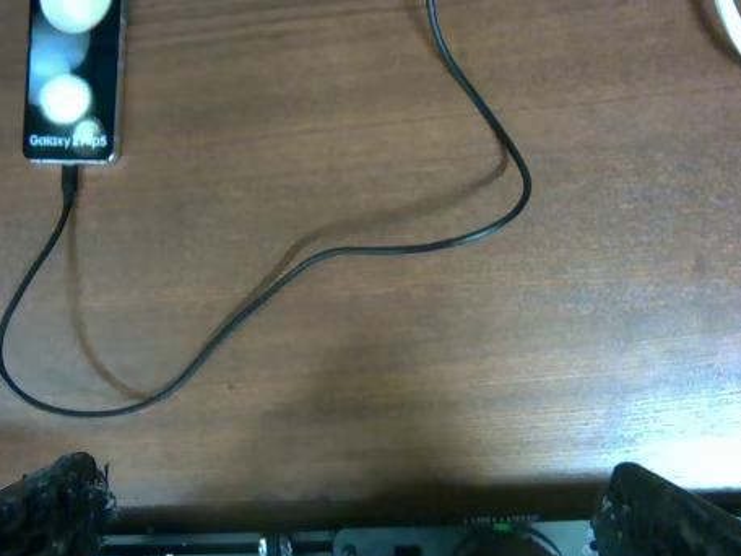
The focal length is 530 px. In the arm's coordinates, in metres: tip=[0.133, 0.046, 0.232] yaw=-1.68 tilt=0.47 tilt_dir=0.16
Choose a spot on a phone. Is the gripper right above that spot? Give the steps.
Phone: at (75, 51)
Where the gripper would land: (411, 354)
Error right in the picture ≈ -0.233 m
Error up in the picture ≈ 0.207 m
Picture right, in the arm's axes = (cos(yaw), sin(yaw)) = (cos(-1.68), sin(-1.68)) = (-0.109, -0.994)
Picture up, in the arm's axes = (-sin(yaw), cos(yaw)) = (0.994, -0.109)
Move = error right × picture right + error up × picture up = -0.233 × (-0.109, -0.994) + 0.207 × (0.994, -0.109) = (0.231, 0.209) m
New position = tip + move = (0.133, 0.046) + (0.231, 0.209) = (0.364, 0.255) m
Length of the move = √(0.231² + 0.209²) = 0.312 m
Lined up (within 0.02 m)? 0.312 ≥ 0.02, so no
